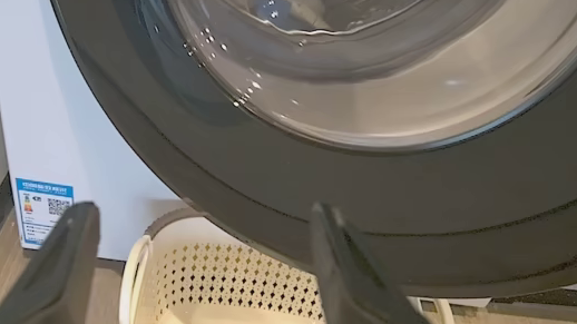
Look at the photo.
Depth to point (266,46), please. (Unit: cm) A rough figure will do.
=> 49
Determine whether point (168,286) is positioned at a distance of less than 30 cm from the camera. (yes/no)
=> No.
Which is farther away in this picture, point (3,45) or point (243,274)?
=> point (243,274)
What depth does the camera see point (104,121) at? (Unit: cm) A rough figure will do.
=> 52
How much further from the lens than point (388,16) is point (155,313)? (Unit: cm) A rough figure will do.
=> 13
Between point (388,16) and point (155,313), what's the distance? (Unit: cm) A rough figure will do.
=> 40
